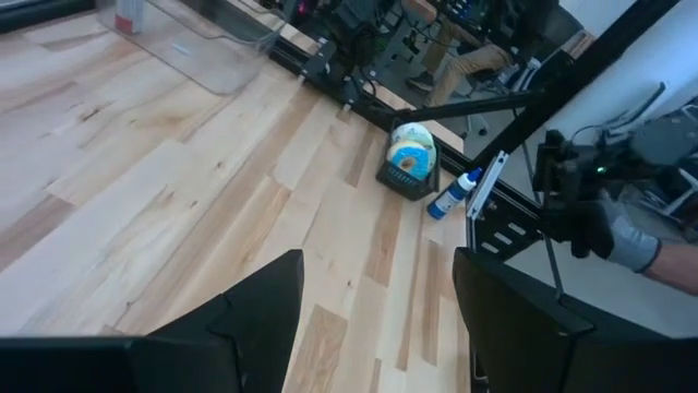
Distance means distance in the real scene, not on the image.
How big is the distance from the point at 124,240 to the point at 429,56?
11.018ft

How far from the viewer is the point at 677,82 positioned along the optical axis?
11.928 feet

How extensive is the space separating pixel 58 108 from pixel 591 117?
4.974 metres

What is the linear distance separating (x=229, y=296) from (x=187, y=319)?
11mm

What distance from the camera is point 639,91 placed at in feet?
12.475

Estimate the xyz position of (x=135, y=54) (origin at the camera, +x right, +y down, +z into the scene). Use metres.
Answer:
(-0.326, -0.221, 0.529)

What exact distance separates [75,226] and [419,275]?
42.9 centimetres

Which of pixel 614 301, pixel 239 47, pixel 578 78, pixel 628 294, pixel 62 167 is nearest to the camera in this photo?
pixel 62 167

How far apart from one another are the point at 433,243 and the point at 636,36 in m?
0.453

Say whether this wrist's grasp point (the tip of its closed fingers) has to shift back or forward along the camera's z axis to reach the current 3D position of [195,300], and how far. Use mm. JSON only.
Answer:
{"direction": "forward", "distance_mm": 244}

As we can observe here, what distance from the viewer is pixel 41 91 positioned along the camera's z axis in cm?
41.2

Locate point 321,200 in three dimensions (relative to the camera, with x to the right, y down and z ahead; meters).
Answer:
(-0.045, 0.000, 0.532)

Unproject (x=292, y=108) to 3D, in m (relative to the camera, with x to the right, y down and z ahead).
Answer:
(-0.107, -0.167, 0.644)

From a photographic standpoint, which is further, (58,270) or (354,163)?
(354,163)

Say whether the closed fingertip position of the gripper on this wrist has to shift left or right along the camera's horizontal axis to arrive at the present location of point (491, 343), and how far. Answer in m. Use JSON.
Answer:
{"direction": "right", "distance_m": 0.023}

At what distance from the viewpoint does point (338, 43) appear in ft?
2.210

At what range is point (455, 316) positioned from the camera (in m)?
0.521

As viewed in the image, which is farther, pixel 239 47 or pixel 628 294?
pixel 628 294

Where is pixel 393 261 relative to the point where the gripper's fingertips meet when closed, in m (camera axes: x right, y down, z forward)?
(0.052, 0.072, 0.417)

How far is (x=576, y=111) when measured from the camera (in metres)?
4.152

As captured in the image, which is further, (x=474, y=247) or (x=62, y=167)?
(x=474, y=247)

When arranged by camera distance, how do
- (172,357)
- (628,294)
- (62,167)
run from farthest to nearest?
(628,294) → (62,167) → (172,357)

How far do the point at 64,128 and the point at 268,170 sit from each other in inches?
9.49

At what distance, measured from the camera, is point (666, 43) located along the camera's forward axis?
354.2cm

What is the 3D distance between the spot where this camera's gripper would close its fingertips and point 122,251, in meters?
0.338

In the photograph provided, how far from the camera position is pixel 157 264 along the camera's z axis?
0.356m

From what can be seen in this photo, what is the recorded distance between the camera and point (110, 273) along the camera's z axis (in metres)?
0.330
